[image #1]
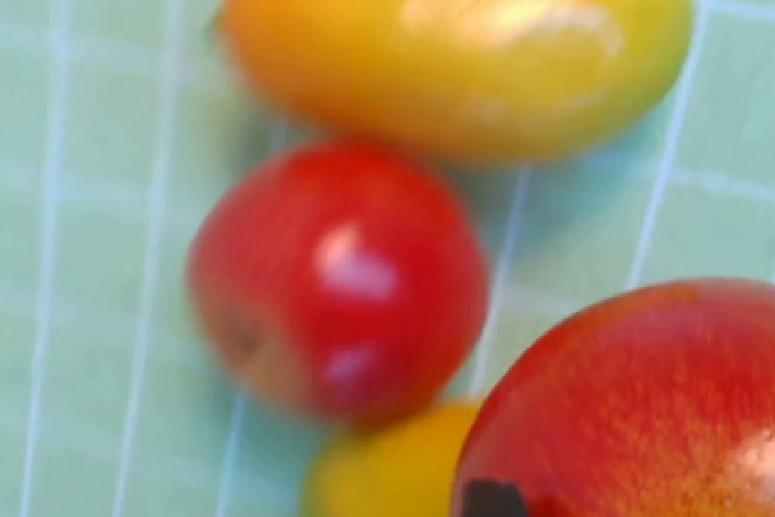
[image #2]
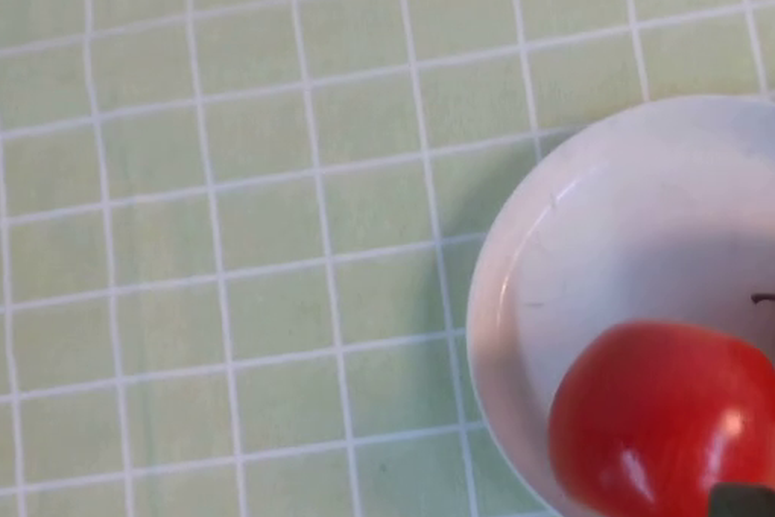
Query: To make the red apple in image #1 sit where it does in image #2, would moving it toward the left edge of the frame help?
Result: no
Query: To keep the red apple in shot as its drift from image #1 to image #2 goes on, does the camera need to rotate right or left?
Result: right
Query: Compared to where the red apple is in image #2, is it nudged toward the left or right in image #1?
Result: left
